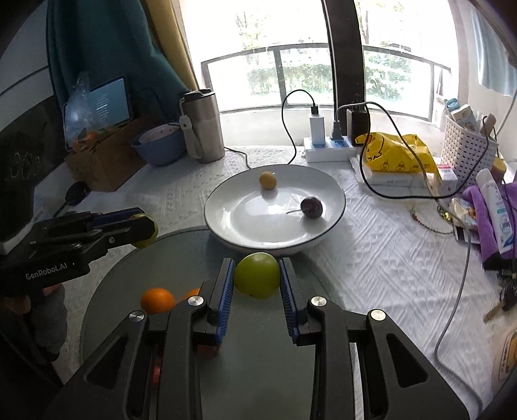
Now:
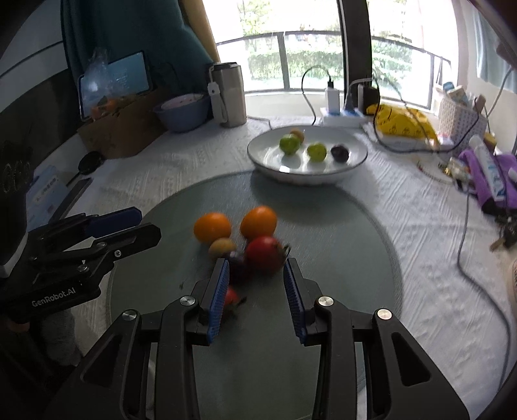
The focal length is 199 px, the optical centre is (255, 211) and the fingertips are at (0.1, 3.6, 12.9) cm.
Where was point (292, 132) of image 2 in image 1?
[263, 177]
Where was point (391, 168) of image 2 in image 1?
[377, 219]
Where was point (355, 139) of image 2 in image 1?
[336, 183]
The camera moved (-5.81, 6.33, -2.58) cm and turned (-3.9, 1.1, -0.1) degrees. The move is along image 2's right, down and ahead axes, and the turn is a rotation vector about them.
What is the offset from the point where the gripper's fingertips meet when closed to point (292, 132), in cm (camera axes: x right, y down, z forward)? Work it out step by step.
Same point in image 1: (263, 177)
Lens distortion: too large to triangulate
Depth ≈ 32.2 cm
Right of the camera ≈ 6.5 cm
Down from the camera ≈ -13.6 cm
Offset = (right, down, depth) − fingertips = (6.5, -13.6, 32.2) − (0.1, 3.6, 12.9) = (6.4, -17.2, 19.3) cm
Between the fingers? no
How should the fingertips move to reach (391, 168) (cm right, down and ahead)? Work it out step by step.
Same point in image 1: (377, 219)
Lens distortion: too large to triangulate
Depth ≈ 25.4 cm
Right of the camera ≈ 21.3 cm
Down from the camera ≈ -6.7 cm
Offset = (right, down, depth) − fingertips = (21.3, -6.7, 25.4) − (0.1, 3.6, 12.9) = (21.2, -10.3, 12.5) cm
Between the fingers? no
